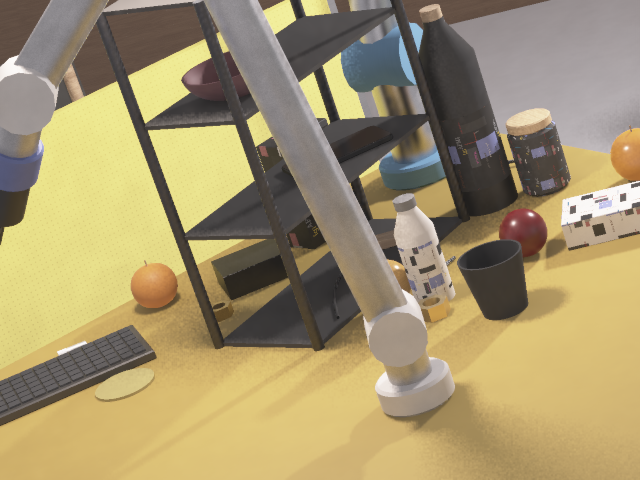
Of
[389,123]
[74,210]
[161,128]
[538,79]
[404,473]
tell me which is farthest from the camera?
[538,79]

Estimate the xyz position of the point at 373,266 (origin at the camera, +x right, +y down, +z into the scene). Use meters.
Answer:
(0.064, 0.032, 2.620)

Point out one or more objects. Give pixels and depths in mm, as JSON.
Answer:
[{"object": "bottle", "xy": [465, 116], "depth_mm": 3151}]

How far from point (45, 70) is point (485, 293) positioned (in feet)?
2.299

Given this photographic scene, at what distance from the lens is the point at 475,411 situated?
263.1cm

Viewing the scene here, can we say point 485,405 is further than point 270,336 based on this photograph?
No

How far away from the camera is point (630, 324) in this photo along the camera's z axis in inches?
106.98

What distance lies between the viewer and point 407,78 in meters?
3.330

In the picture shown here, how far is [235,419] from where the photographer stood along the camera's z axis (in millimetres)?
2825

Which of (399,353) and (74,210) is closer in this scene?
(399,353)

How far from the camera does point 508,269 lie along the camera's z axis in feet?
9.244

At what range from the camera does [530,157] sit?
3.175m

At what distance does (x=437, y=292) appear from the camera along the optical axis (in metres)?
2.948

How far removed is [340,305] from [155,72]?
78.3cm

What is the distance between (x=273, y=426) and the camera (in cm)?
277.0

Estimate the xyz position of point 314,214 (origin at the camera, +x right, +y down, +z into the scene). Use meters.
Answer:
(-0.007, -0.030, 2.605)

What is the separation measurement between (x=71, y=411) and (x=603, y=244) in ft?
2.498

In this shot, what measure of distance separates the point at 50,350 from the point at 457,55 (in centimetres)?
74.3
